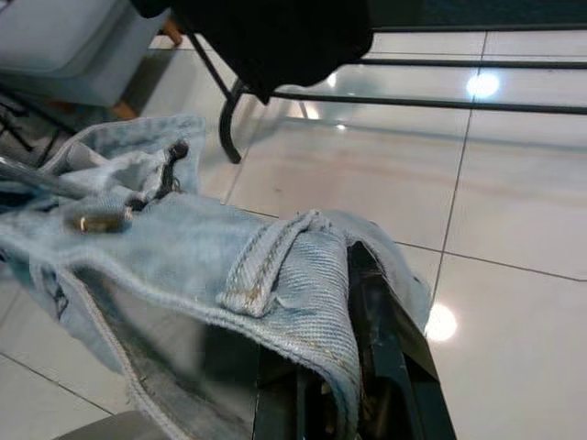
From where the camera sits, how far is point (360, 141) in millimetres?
905

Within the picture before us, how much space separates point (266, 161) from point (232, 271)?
889mm

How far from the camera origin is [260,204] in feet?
2.96

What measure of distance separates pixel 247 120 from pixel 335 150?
289 millimetres

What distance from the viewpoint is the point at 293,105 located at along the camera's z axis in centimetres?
101.7

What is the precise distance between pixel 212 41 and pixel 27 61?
52.8cm

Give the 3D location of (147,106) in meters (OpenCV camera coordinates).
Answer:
(-0.476, -0.350, 1.193)

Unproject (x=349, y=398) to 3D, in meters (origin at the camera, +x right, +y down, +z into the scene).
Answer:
(0.009, 0.030, 0.061)

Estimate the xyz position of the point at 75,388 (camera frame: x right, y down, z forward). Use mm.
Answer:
(-519, 411, 871)

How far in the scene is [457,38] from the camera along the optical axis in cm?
94.3

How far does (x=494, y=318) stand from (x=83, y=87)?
1.08 metres

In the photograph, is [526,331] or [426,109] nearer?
[526,331]

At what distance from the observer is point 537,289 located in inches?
26.55

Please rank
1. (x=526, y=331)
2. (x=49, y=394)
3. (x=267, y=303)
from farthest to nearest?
(x=49, y=394) → (x=526, y=331) → (x=267, y=303)

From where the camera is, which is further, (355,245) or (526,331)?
(526,331)

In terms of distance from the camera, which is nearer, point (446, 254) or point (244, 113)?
point (446, 254)

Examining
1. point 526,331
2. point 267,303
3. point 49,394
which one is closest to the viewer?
point 267,303

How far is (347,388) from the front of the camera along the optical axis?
2.36 inches

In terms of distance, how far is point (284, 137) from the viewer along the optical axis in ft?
3.20

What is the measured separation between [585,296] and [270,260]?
2.567 ft

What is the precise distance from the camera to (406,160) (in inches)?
33.38

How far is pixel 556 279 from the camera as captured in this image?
66.9cm

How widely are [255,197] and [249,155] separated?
0.13 meters
